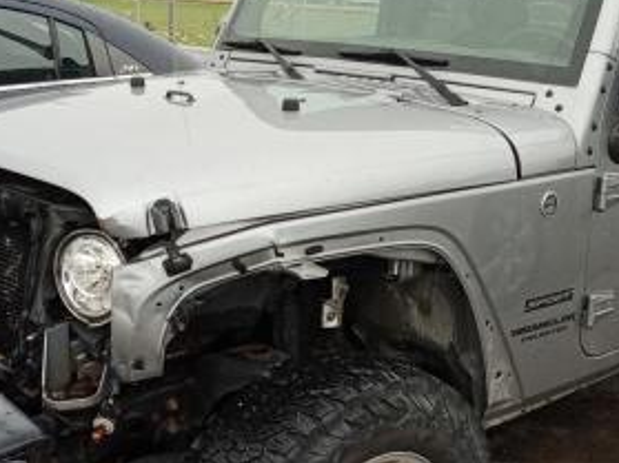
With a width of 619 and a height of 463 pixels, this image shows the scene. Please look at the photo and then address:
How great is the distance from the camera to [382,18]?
11.7ft

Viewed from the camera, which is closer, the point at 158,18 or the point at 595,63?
the point at 595,63

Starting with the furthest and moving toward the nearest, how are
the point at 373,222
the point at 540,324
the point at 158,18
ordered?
1. the point at 158,18
2. the point at 540,324
3. the point at 373,222

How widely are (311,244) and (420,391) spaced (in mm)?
455

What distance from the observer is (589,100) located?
3.00 m

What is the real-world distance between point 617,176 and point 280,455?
56.4 inches

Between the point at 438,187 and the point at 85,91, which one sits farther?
the point at 85,91

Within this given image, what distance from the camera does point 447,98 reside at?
314 centimetres

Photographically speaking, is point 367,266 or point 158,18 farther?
point 158,18

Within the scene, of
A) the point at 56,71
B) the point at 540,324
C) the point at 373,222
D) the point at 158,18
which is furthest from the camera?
the point at 158,18

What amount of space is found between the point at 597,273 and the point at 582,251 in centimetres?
13

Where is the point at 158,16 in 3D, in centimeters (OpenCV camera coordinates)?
(-296, -423, 2149)

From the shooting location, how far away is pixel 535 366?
3040 mm

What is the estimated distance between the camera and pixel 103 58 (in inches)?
207

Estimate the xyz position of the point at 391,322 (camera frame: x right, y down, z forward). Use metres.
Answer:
(0.22, 0.24, 2.83)

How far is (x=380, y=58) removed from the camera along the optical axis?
11.2 ft

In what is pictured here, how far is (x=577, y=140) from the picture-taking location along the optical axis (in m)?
2.97

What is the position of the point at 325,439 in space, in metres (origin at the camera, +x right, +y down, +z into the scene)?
(0.03, 0.44, 2.28)

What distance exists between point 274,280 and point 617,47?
1273mm

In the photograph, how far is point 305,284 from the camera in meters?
2.69

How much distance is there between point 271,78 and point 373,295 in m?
1.05

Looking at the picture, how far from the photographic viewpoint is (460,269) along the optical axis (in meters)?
2.69

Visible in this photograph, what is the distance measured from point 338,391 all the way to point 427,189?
55 cm
